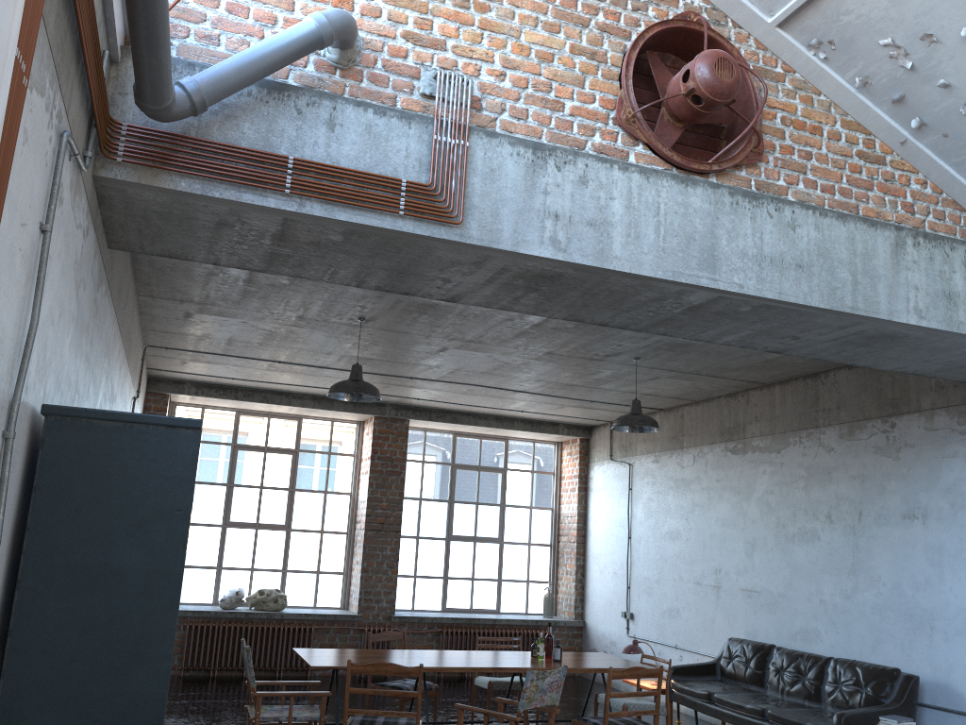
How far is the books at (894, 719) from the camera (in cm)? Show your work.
Endpoints: (878, 720), (914, 720)
Actual size ≈ 28.7 cm
Size in the image = 914 - 878 = 36 px
Focal length ≈ 840 px
Depth = focal length * actual size / size in the image = 840 * 28.7 / 36 = 669.7 cm
